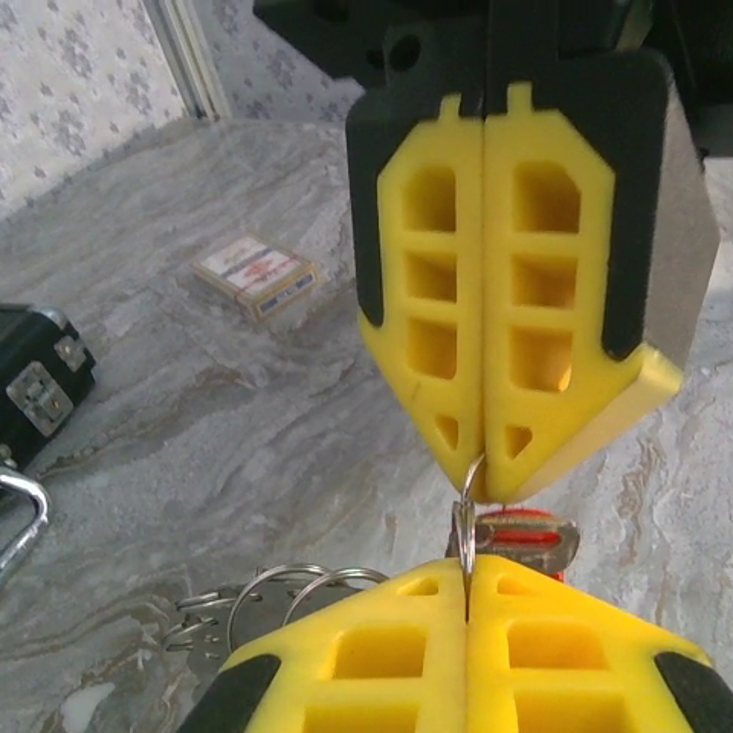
Operator: How far away does the black case located at <25, 359> sit from the point where this was shot? Answer in centimetres.
Robot: About 34.0 centimeters
Operator: How far does the black case located at <25, 359> sit to either side of the jaws? Answer in centimetres.
Robot: 25.0 centimeters left
